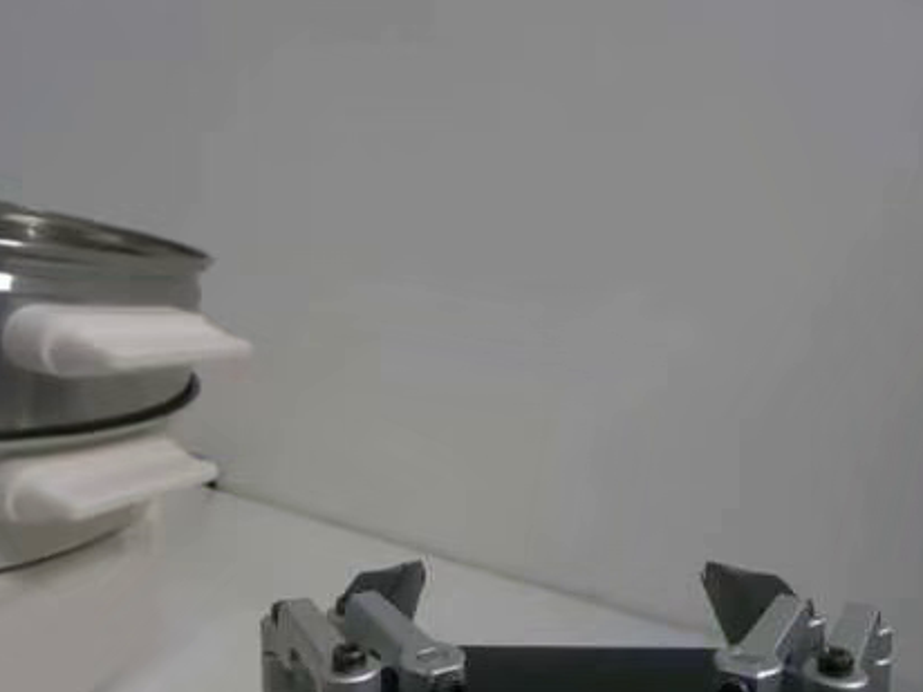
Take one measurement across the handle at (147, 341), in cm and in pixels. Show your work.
Physical size ≈ 9.3 cm
Edges: (3, 341), (245, 341)
Size in pixels = 245 − 3 = 242 px
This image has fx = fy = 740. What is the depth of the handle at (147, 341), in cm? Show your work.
Depth = focal length × physical size / size in pixels = 740 × 9.3 / 242 = 28.4 cm
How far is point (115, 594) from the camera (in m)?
0.355
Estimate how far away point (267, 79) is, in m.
0.599
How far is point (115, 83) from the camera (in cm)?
62.9
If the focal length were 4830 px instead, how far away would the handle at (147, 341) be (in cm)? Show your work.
Depth = focal length × physical size / size in pixels = 4830 × 9.3 / 242 = 185.6 cm
